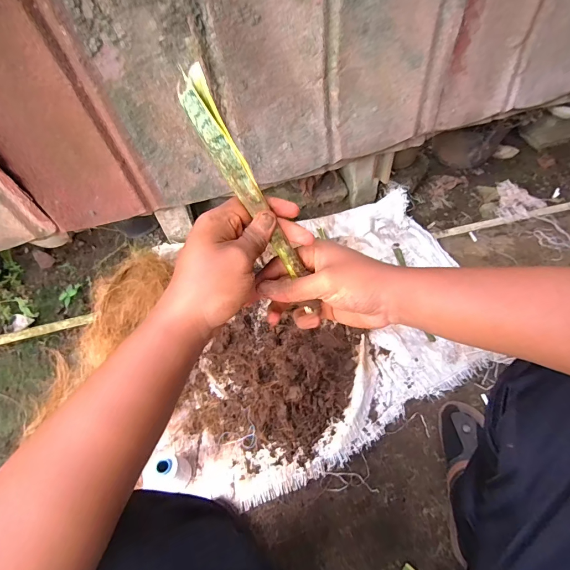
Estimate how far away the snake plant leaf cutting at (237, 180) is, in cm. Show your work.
Opposite edges: (182, 70), (289, 275)
Physical span ~ 19.7 cm
Span in the image = sqrt((289 - 182)**2 + (275 - 70)**2) = 231 px
Focal length ~ 340 px
Depth = focal length * physical span / span in the image = 340 * 19.7 / 231 = 29.0 cm
